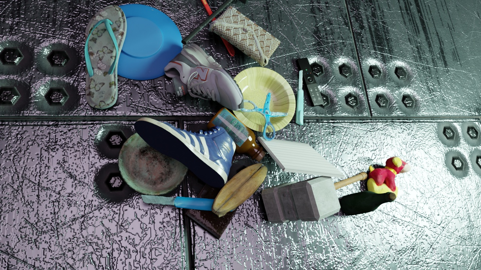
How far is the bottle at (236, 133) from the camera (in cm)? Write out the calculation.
Edges: (214, 115), (263, 157)
True size across the line of sight ≈ 16.1 cm
Size in pixels = √((263 - 214)² + (157 - 115)²) = 65 px
Focal length ≈ 340 px
Depth = focal length × true size / size in pixels = 340 × 16.1 / 65 = 84.2 cm
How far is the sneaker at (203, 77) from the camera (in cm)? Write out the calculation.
Edges: (176, 55), (239, 109)
True size across the line of sight ≈ 20.3 cm
Size in pixels = √((239 - 176)² + (109 - 55)²) = 83 px
Depth = focal length × true size / size in pixels = 340 × 20.3 / 83 = 83.2 cm
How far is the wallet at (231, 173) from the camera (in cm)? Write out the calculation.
Edges: (190, 186), (241, 163)
True size across the line of sight ≈ 13.5 cm
Size in pixels = √((241 - 190)² + (186 - 163)²) = 56 px
Depth = focal length × true size / size in pixels = 340 × 13.5 / 56 = 82.0 cm
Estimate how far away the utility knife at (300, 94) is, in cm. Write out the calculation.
Edges: (300, 70), (299, 125)
True size across the line of sight ≈ 15.4 cm
Size in pixels = √((300 - 299)² + (125 - 70)²) = 55 px
Depth = focal length × true size / size in pixels = 340 × 15.4 / 55 = 95.2 cm
